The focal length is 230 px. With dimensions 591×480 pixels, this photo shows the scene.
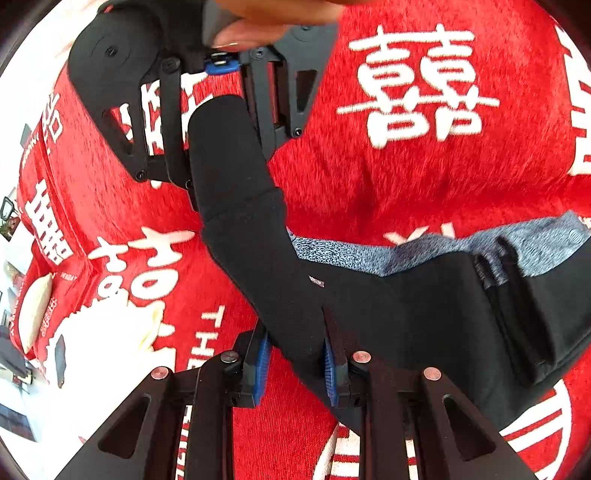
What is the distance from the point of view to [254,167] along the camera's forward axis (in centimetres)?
7.9

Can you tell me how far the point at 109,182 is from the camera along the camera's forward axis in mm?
310

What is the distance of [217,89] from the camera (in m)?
0.226

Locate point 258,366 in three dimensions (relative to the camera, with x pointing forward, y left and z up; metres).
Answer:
(0.075, 0.013, -0.046)

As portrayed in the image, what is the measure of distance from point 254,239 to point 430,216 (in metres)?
0.278

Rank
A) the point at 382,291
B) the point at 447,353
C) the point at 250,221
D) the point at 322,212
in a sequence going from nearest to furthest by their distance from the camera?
the point at 250,221
the point at 447,353
the point at 382,291
the point at 322,212

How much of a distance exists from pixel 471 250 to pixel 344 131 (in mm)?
184

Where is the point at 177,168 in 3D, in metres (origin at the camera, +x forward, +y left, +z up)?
(0.090, 0.052, 0.032)

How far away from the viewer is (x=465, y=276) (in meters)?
0.185

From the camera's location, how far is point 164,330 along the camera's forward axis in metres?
0.269

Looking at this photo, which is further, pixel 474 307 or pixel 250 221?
pixel 474 307

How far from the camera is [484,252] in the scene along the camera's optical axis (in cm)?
18.0

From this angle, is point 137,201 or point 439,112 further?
point 137,201

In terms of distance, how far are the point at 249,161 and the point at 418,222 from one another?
10.41 inches

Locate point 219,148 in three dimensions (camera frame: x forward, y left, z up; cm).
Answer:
(7.9, 2.8, 3.5)

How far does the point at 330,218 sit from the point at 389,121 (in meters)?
0.143

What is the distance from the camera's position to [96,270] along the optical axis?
46.1 centimetres

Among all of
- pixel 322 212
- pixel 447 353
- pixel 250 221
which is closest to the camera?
pixel 250 221

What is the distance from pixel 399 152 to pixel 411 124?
0.113ft

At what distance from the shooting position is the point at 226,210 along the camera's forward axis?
73 mm

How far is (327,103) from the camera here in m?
0.213

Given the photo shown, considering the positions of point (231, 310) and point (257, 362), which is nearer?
point (257, 362)

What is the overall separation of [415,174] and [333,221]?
0.121 metres
